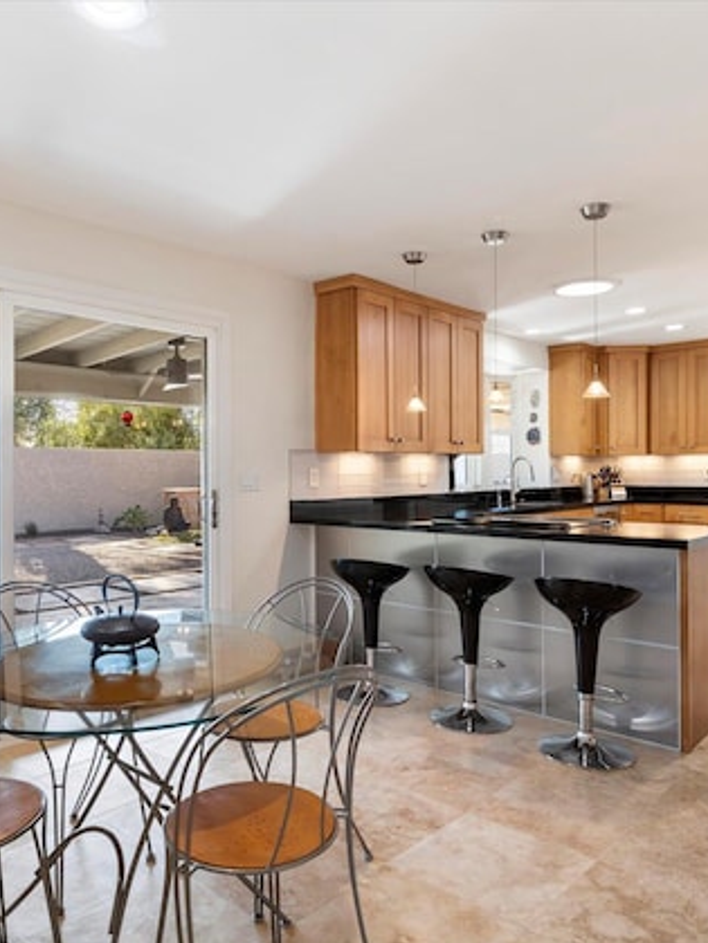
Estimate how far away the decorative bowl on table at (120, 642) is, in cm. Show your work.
Edge pixels: (80, 633), (158, 633)
Actual size ≈ 23.2 cm
Size in pixels = 158 − 80 = 78 px
Focal length ≈ 690 px
Distance from the camera = focal length × actual size / size in pixels = 690 × 23.2 / 78 = 205.2 cm
